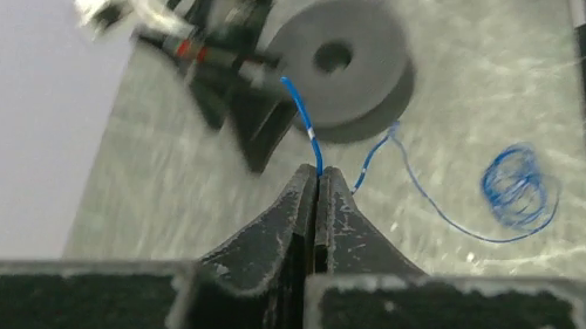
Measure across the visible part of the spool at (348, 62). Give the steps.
Real size ≈ 20.8 cm
Endpoints: (315, 3), (386, 129)
Size in pixels = √((386 − 315)² + (129 − 3)²) = 145 px
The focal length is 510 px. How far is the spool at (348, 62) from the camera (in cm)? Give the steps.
Depth = focal length × real size ÷ size in pixels = 510 × 20.8 ÷ 145 = 73.2 cm
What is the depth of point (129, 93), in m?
0.838
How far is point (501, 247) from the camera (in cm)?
56.5
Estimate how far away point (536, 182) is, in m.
0.587
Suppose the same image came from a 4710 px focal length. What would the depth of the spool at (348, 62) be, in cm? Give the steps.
Depth = focal length × real size ÷ size in pixels = 4710 × 20.8 ÷ 145 = 675.6 cm
